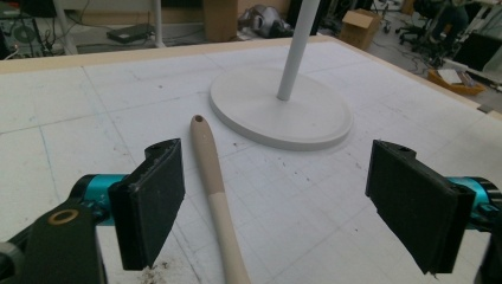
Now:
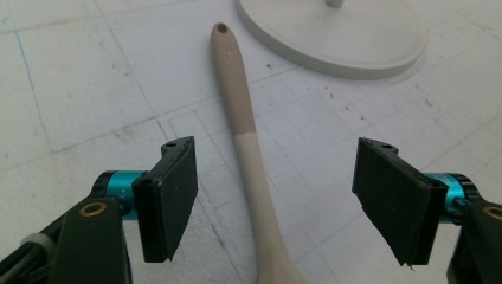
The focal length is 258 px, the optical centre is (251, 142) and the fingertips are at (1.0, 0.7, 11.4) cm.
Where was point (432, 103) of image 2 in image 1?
[361, 166]
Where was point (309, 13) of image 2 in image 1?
[265, 105]
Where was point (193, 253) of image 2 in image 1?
out of view
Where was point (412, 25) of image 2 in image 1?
[342, 110]
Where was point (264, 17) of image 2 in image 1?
[231, 110]
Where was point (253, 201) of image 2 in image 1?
[223, 245]
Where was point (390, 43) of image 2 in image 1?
[326, 123]
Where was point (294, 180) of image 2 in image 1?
[255, 228]
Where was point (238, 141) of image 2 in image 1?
[211, 199]
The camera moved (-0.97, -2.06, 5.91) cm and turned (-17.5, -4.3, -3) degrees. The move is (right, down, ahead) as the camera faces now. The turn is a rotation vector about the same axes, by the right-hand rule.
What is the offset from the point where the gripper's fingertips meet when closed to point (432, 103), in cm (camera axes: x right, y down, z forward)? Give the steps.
In image 1: (361, 166)
Lens distortion: small
With the camera's turn undone = (361, 166) rotated by (17.5, 4.3, 3) degrees = (387, 92)
Disparity in x = 387 - 432 = -45 px
Pixels from centre = 387 - 251 = 136 px
Depth = (focal length * move right - pixels from centre * move ahead) / disparity = (258 * (-0.97) - 136 * 5.91) / (-45) = (-250.26 - 803.76) / (-45) = -1054.02 / (-45) = 23.4 cm
Right of the camera ≈ 16.7 cm
Down from the camera ≈ -3.5 cm
Offset = (right, down, depth) - fingertips = (16.7, -3.5, 23.4) - (1.0, 0.7, 11.4) = (15.7, -4.2, 12.0) cm
Between the fingers? no
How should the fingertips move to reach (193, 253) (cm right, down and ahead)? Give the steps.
In image 1: out of view, so can't triangulate
Depth ≈ 13.8 cm
Right of the camera = (x - centre x) * depth / focal length = (193 - 251) * 13.8 / 258 = -3.1 cm
Down from the camera = (y - centre y) * depth / focal length = (253 - 142) * 13.8 / 258 = 5.9 cm
Offset = (right, down, depth) - fingertips = (-3.1, 5.9, 13.8) - (1.0, 0.7, 11.4) = (-4.1, 5.2, 2.4) cm
Between the fingers? no
